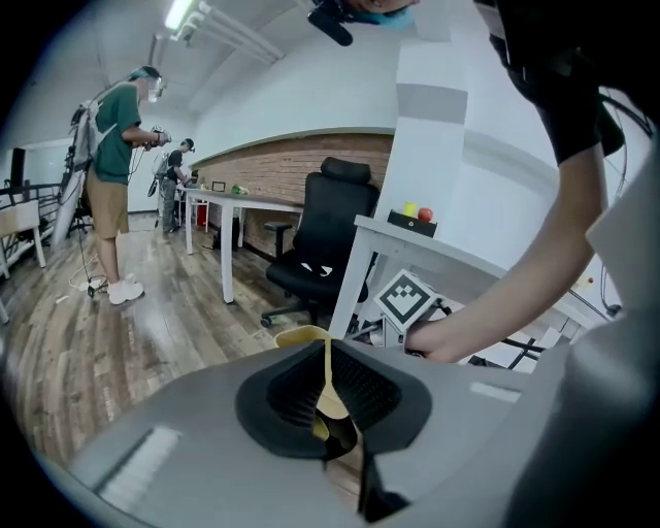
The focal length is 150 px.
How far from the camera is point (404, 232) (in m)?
0.317

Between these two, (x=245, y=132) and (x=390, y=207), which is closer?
(x=390, y=207)

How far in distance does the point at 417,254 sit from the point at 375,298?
0.648 feet

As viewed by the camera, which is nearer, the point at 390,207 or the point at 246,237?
the point at 390,207

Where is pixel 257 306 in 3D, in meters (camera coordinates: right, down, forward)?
(-0.509, 0.318, 1.060)

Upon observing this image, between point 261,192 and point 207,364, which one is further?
point 261,192

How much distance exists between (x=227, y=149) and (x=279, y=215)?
64.33 inches

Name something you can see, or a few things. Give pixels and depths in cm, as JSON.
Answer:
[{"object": "container", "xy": [299, 335], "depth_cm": 28.0}, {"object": "black office chair", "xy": [320, 249], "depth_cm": 105.0}]

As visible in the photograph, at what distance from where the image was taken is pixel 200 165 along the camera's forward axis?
9.563ft

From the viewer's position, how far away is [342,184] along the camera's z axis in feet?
3.298

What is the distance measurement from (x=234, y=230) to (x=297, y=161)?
1.299 m

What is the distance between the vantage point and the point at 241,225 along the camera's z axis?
1.997 metres

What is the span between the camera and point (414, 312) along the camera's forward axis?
17.9 cm

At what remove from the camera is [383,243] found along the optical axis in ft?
1.225

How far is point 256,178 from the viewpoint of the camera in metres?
1.767

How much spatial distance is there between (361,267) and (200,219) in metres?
3.664

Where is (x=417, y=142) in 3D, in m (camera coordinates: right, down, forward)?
(0.526, -0.707, 0.704)

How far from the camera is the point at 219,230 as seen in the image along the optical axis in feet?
6.620
